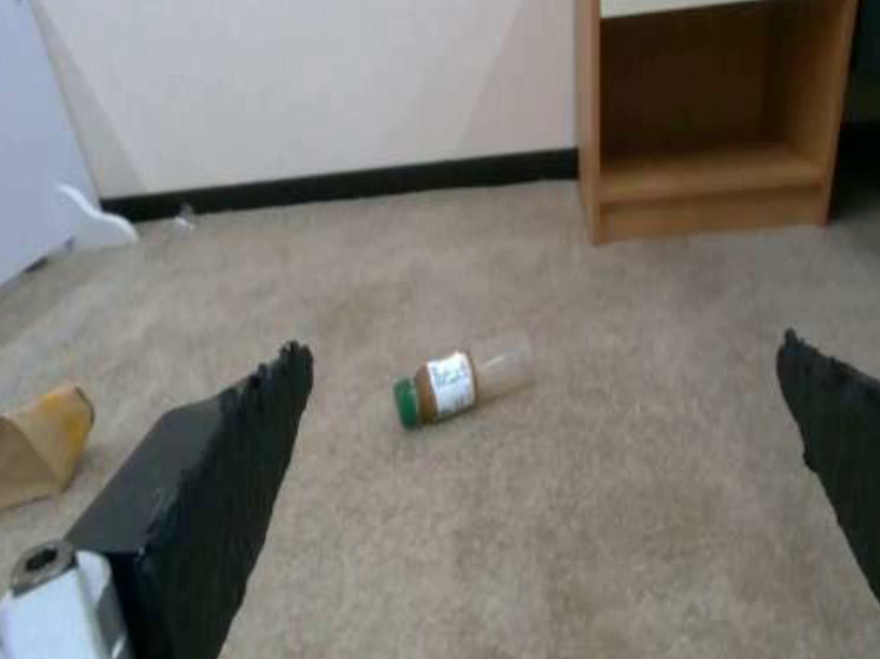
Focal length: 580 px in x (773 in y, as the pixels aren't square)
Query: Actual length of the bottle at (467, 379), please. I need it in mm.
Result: 167 millimetres
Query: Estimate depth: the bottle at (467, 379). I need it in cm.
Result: 65.4 centimetres
